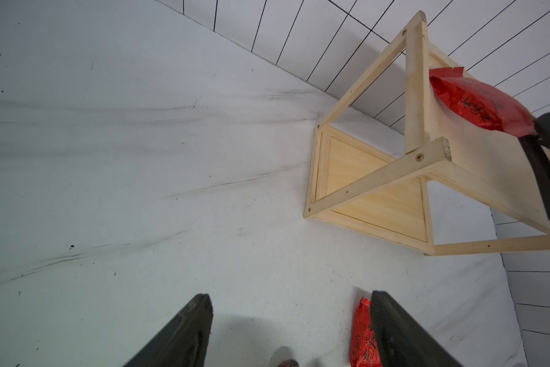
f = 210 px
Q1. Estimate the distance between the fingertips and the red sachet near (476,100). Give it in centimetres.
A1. 24.7 cm

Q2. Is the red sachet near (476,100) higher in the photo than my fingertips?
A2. yes

